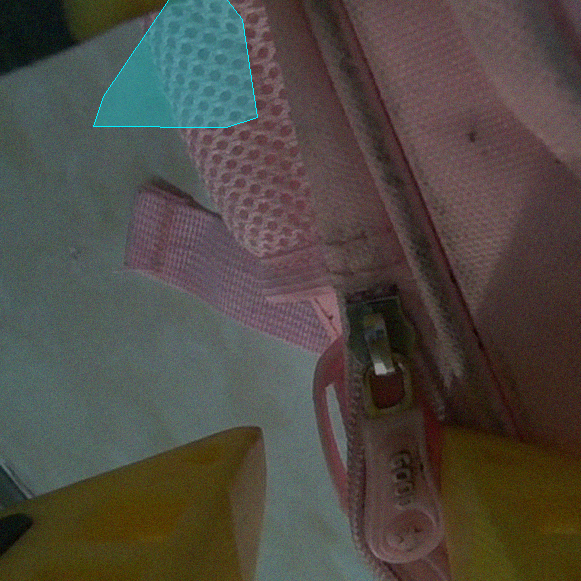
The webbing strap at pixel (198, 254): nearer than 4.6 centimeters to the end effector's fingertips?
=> no
